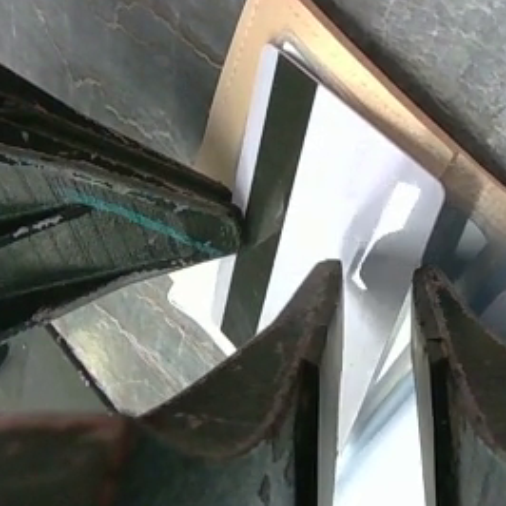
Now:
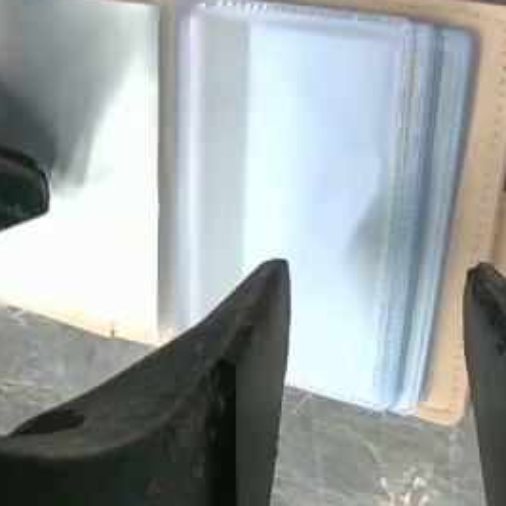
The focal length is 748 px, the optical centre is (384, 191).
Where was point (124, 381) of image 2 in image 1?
on the gripper
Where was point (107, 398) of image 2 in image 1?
on the gripper
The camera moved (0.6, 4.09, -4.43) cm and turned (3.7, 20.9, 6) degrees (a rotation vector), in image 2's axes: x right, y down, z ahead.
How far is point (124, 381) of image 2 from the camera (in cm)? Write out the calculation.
In image 1: it moves with the camera, so can't triangulate
Depth by eye ≈ 8.9 cm
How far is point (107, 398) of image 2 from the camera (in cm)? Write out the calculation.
In image 1: it moves with the camera, so can't triangulate
Depth by eye ≈ 8.3 cm
